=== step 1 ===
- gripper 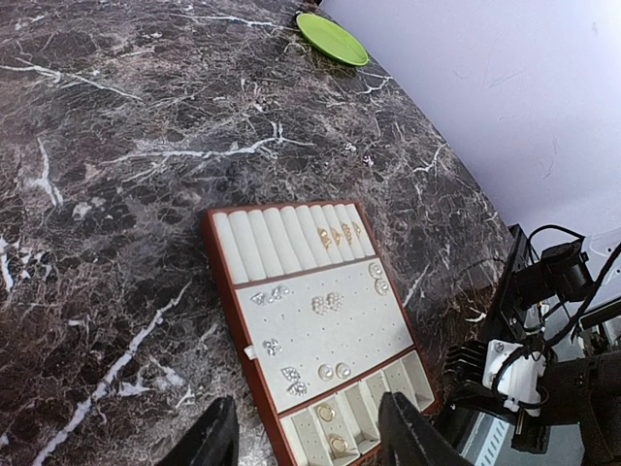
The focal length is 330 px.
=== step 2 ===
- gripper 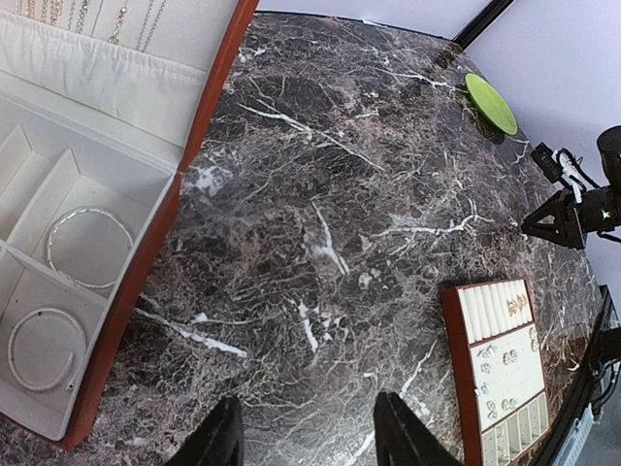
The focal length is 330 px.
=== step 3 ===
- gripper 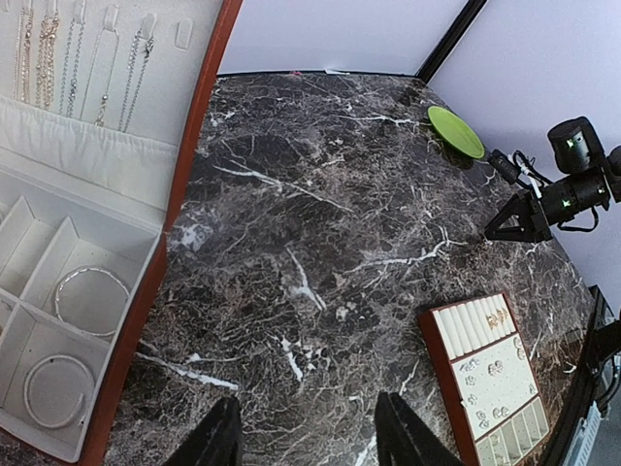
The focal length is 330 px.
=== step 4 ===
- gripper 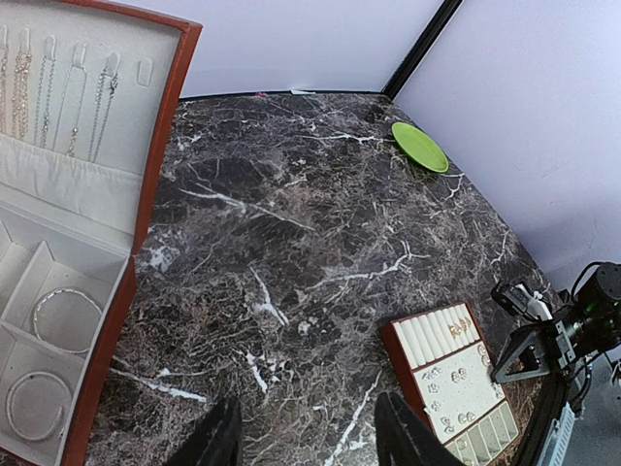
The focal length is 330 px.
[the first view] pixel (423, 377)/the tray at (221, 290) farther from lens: pixel (423, 377)
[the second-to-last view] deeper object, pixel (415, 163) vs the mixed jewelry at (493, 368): pixel (415, 163)
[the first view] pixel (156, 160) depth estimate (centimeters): 25.8
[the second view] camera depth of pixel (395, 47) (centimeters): 49.6
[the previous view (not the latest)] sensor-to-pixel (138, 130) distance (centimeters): 19.4
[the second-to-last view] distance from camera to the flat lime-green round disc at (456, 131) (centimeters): 64.3
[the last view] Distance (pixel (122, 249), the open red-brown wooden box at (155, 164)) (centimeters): 7.4
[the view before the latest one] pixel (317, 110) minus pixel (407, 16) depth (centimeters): -9.8
